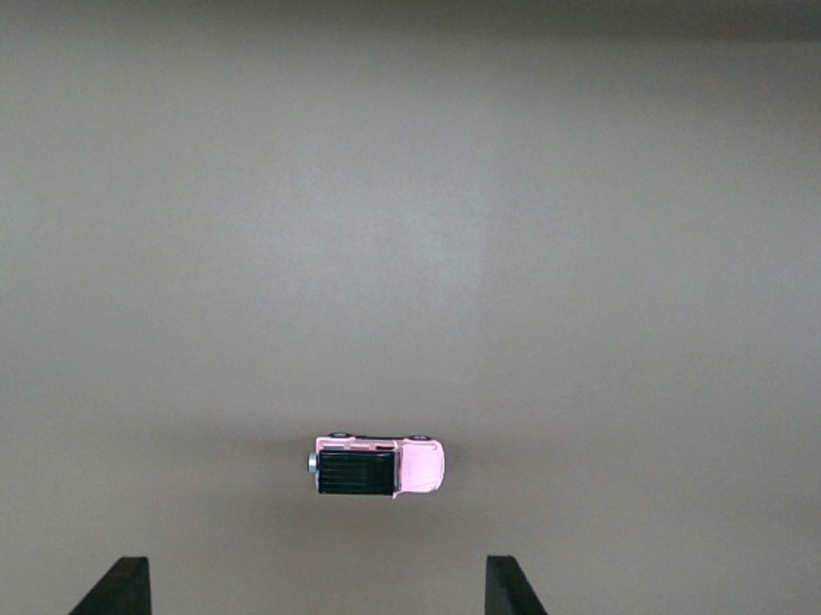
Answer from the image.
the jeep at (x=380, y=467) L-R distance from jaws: Right 1.3 inches
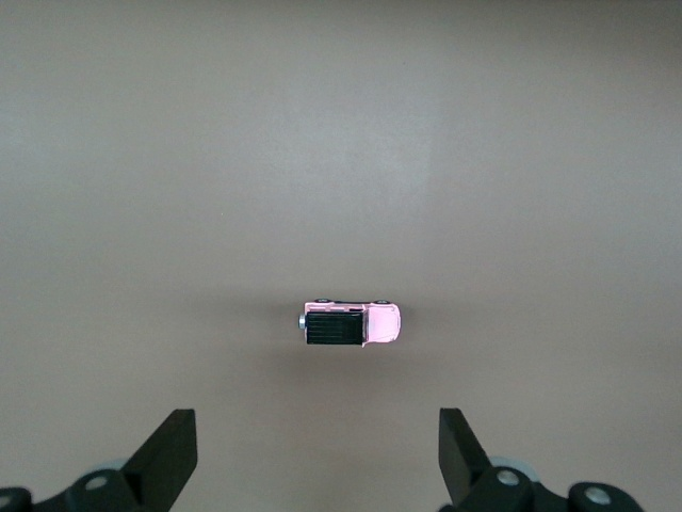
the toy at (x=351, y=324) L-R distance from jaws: Right 0.7 inches
